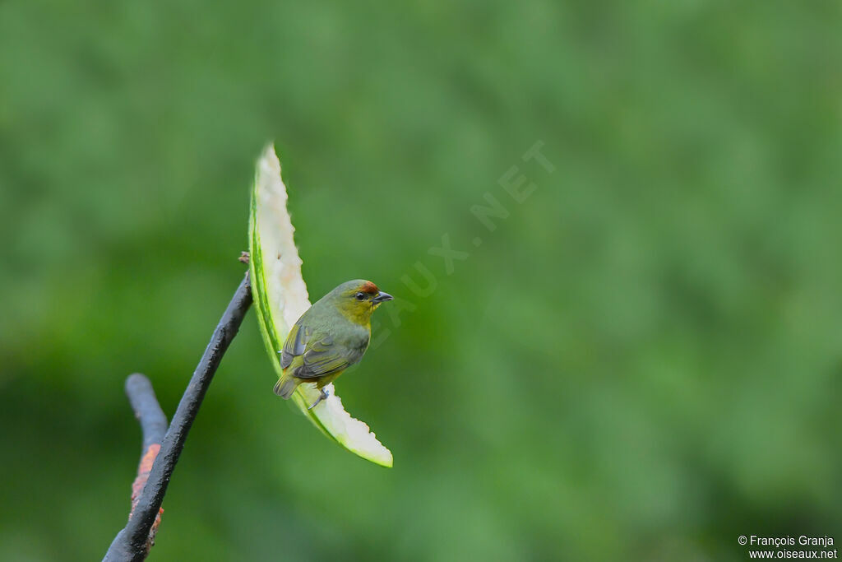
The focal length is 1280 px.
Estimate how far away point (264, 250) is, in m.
0.83
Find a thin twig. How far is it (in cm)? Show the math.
Location: (150, 440)
Endpoints: (141, 374), (147, 555)
Size in the image = √((147 − 141)² + (555 − 374)²) = 181 px
Physical size ≈ 14.8 cm
Distance = focal length × physical size ÷ size in the image = 1280 × 14.8 ÷ 181 = 104.7 cm
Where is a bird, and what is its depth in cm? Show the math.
Location: (328, 338)
Endpoints: (281, 397), (374, 284)
Size in the image = √((374 − 281)² + (397 − 284)²) = 146 px
Physical size ≈ 10.0 cm
Distance = focal length × physical size ÷ size in the image = 1280 × 10.0 ÷ 146 = 87.7 cm
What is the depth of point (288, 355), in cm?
86.5
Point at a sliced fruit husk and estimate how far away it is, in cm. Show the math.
Location: (291, 304)
Endpoints: (258, 160), (375, 462)
Size in the image = √((375 − 258)² + (462 − 160)²) = 324 px
Physical size ≈ 21.6 cm
Distance = focal length × physical size ÷ size in the image = 1280 × 21.6 ÷ 324 = 85.3 cm
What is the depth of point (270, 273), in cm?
83.7
